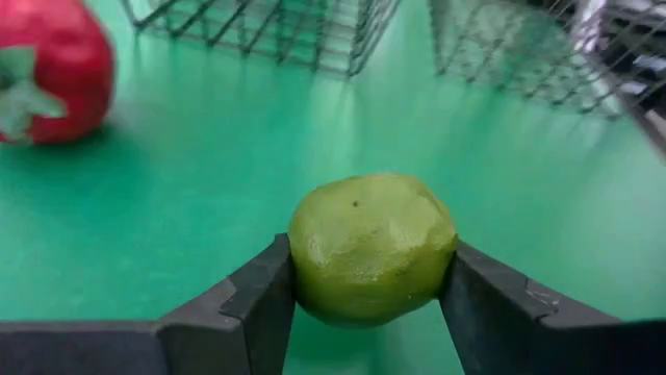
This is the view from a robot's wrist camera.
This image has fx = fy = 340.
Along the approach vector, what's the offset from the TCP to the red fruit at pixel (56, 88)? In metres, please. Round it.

0.04 m

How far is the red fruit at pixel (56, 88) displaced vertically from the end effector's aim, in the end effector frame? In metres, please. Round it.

0.05 m up

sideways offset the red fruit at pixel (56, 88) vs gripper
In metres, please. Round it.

0.12 m left

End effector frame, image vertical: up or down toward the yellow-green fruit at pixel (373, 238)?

up

